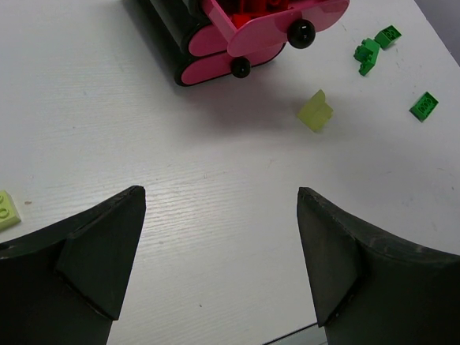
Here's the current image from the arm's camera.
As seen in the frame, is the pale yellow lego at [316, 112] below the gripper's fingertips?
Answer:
No.
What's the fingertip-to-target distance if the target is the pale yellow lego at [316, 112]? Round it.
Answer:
Approximately 35 cm.
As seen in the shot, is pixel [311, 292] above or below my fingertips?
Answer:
Below.
